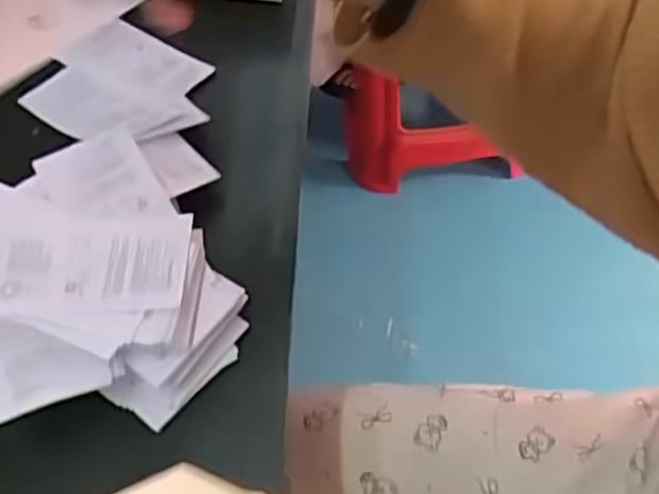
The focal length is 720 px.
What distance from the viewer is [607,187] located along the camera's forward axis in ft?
1.392

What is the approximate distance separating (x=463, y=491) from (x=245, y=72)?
0.321 metres

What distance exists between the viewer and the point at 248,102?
491mm

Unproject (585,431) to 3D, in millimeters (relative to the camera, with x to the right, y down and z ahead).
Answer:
(177, 127, 495)

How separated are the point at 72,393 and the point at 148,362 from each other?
1.44 inches

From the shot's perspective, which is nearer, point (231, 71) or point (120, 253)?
point (120, 253)

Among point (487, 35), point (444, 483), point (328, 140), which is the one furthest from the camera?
point (328, 140)

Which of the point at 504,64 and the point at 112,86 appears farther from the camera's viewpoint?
the point at 112,86

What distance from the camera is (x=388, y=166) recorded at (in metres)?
1.301

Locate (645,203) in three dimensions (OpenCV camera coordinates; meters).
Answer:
(0.193, -0.026, 0.429)

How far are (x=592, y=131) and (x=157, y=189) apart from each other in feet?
0.815

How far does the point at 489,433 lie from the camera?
501 millimetres

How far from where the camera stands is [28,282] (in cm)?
36.8

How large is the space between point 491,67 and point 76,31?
0.646 feet

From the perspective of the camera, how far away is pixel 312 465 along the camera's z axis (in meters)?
0.512

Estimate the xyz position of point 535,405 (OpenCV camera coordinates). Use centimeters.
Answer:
(15.0, 11.5, 52.3)

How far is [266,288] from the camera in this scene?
0.490 metres

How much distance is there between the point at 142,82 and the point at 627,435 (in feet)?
1.340

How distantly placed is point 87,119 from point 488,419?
13.51 inches

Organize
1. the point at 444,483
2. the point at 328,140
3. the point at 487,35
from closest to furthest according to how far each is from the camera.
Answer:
the point at 487,35 < the point at 444,483 < the point at 328,140

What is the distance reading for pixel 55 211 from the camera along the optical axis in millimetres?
391

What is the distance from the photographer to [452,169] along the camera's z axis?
1284 mm

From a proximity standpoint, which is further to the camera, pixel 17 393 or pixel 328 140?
pixel 328 140
